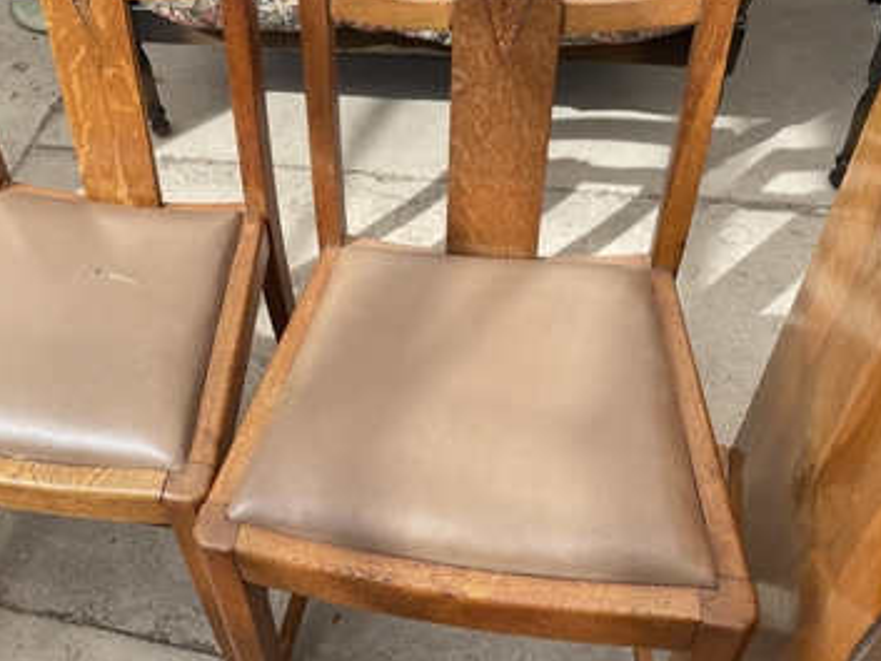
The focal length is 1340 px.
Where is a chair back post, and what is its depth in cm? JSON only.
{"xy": [245, 41], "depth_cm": 135.1}
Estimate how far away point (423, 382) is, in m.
1.264
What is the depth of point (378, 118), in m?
2.321
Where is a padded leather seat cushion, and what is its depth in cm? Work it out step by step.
Pixel: (482, 425)
Opposite edges: (283, 395), (687, 460)
Span in pixels = sqrt((687 - 283)**2 + (460 - 395)**2) = 409 px
Actual span ~ 37.3 cm
Depth = focal length * actual span / span in pixels = 1340 * 37.3 / 409 = 122.2 cm
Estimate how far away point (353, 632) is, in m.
1.576
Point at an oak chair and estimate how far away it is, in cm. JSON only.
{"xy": [490, 337], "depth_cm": 129.8}
